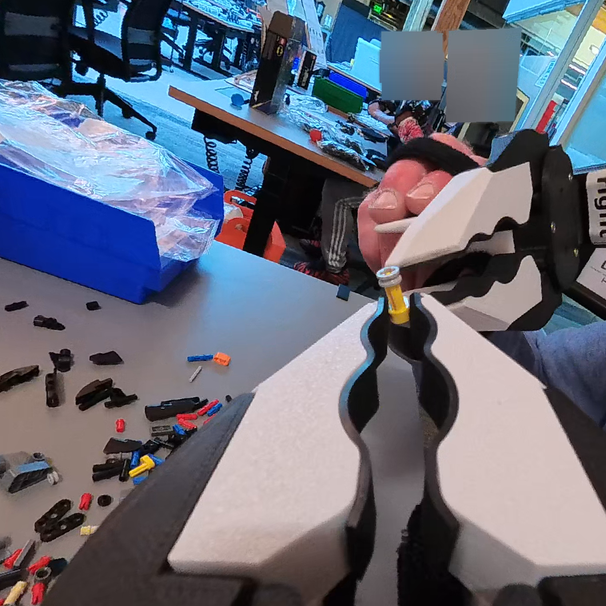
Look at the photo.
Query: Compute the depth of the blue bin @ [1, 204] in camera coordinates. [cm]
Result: It's about 50.3 cm away.
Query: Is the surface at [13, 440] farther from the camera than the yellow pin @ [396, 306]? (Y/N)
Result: Y.
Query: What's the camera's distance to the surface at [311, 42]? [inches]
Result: 123.9 in.
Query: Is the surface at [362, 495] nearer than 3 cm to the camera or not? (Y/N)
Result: N.
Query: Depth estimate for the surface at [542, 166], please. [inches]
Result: It's about 8.1 in away.
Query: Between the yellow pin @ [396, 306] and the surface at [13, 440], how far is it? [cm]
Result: Just about 32.8 cm.
